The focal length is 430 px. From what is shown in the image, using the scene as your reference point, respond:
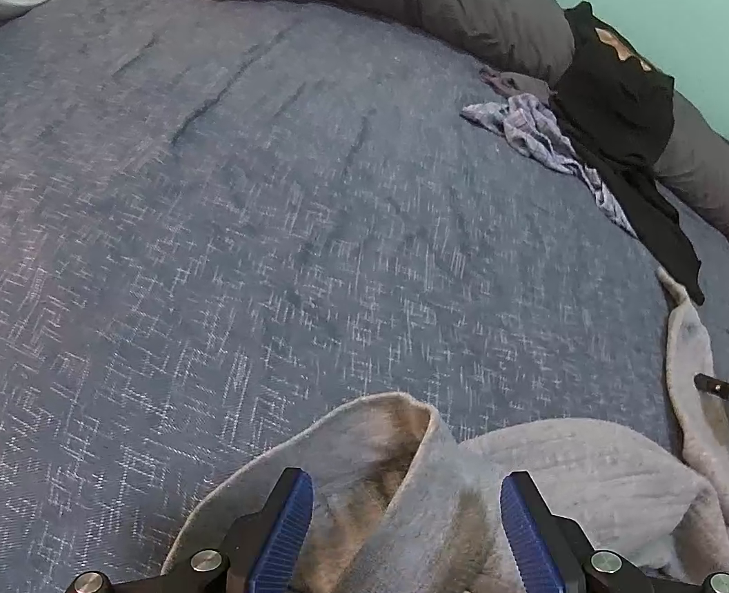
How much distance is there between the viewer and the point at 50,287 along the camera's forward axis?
0.650 ft

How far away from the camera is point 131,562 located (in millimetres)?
141

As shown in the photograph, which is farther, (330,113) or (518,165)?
(518,165)

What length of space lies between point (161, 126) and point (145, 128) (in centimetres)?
1.3

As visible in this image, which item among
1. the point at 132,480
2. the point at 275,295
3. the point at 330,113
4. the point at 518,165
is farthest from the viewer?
the point at 518,165

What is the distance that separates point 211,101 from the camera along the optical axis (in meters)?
0.347

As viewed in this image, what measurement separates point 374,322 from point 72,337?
0.182 metres

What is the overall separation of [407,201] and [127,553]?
31.4cm

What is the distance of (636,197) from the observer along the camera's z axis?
21.58 inches

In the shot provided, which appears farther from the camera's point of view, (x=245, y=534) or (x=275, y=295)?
(x=275, y=295)

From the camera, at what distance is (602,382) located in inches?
12.29

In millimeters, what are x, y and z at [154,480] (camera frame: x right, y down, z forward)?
(-101, 81, 168)

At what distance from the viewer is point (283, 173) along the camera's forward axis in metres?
0.318

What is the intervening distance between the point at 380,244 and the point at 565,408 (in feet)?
0.600

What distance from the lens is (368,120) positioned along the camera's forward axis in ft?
1.336

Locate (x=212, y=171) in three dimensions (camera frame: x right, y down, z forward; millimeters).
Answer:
(-114, -96, 295)

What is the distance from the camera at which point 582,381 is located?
0.304 metres

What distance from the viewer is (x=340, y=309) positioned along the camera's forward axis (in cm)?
26.3

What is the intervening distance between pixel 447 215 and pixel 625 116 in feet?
1.742

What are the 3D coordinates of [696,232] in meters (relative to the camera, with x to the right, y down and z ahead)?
(0.662, -0.162, 0.665)

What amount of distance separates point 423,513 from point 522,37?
0.728m

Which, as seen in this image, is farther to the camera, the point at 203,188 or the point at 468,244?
the point at 468,244

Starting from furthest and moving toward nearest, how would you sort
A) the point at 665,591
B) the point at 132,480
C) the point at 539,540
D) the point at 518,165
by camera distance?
the point at 518,165 → the point at 132,480 → the point at 539,540 → the point at 665,591
